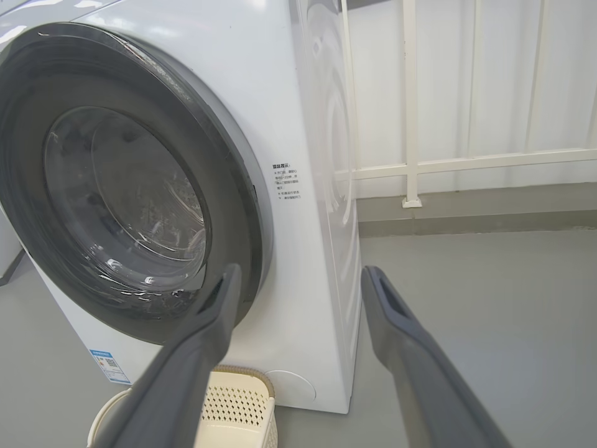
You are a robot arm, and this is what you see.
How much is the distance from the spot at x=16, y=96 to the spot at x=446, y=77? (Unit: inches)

44.0 inches.

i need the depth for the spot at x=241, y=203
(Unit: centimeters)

34.6 centimeters.

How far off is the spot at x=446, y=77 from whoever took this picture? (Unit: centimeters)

100.8 centimeters.

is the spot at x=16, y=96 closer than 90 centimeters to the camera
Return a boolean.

True

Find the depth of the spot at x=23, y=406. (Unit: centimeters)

68.2 centimeters.

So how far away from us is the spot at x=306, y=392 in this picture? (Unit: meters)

0.522 meters.

